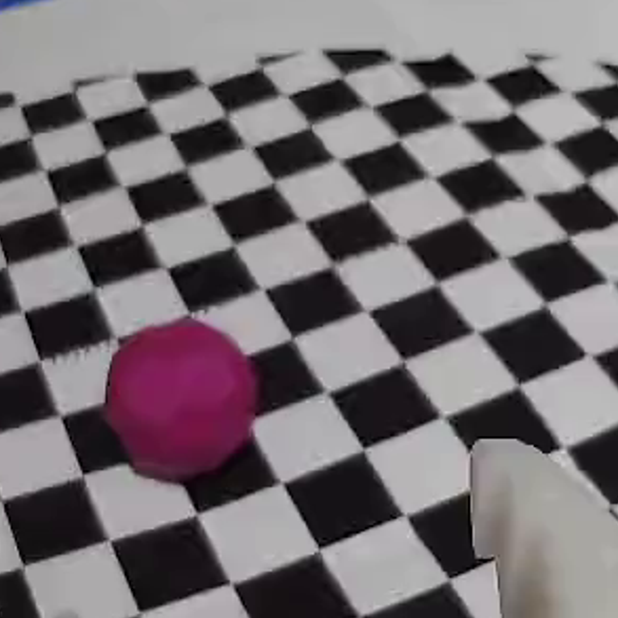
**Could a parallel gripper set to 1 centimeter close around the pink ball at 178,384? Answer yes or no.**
No.

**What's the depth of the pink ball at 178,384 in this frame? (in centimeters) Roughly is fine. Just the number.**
23

